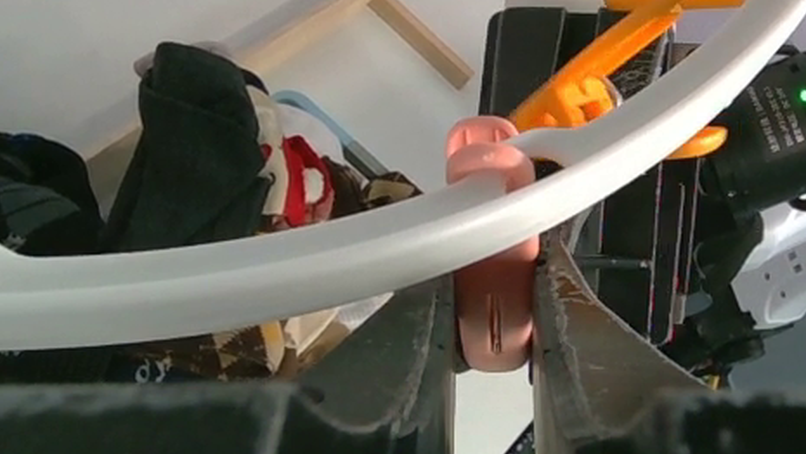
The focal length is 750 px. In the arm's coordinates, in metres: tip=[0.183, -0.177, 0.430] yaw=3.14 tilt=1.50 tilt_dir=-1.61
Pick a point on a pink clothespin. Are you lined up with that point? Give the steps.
Pink clothespin: pixel (489, 283)
Where the gripper would land if lowered straight down: (498, 249)
Offset right in the image ≈ -0.014 m
Offset up in the image ≈ -0.020 m
Image right, in the arm's axes = (cos(yaw), sin(yaw)) = (cos(3.14), sin(3.14)) = (-1.000, 0.002)
Image up, in the arm's axes = (-sin(yaw), cos(yaw)) = (-0.002, -1.000)
Move = offset right × image right + offset up × image up = -0.014 × (-1.000, 0.002) + (-0.020) × (-0.002, -1.000) = (0.014, 0.020) m
New position = tip + move = (0.183, -0.177) + (0.014, 0.020) = (0.197, -0.157) m
Length of the move = √(0.014² + 0.020²) = 0.024 m
Lined up (within 0.02 m)? 0.024 ≥ 0.02, so no
